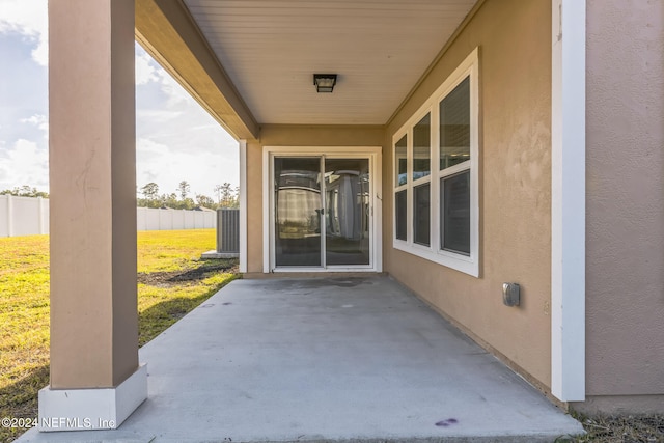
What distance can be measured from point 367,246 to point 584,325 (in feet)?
14.5

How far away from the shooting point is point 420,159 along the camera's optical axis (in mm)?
4074

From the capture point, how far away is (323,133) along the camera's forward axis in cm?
584

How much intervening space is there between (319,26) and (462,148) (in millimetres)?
1517

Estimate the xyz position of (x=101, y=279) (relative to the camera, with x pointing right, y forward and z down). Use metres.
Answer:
(-1.04, 1.61, 0.26)

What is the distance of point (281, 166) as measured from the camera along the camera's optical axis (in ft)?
19.4

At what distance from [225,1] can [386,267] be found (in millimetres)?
4400

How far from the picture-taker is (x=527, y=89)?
201cm

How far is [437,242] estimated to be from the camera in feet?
11.4

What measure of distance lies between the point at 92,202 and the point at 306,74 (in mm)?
2744

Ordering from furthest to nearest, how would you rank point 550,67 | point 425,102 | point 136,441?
point 425,102 → point 550,67 → point 136,441

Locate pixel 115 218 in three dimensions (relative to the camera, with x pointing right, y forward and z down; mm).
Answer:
(-1002, 1649, -14)

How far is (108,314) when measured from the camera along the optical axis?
161 centimetres

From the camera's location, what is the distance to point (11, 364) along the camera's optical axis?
8.01 feet

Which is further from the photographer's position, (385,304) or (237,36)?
(385,304)

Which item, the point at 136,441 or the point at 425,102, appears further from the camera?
the point at 425,102

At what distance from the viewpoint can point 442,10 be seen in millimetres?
2641

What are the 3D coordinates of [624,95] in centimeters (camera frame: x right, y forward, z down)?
(139, 170, -60)

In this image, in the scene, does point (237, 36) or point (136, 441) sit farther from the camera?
point (237, 36)

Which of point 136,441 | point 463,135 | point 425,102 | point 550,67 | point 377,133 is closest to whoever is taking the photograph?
point 136,441

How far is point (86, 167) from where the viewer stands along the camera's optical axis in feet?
5.28

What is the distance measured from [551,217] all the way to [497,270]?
68cm

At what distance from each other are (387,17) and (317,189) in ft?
11.3
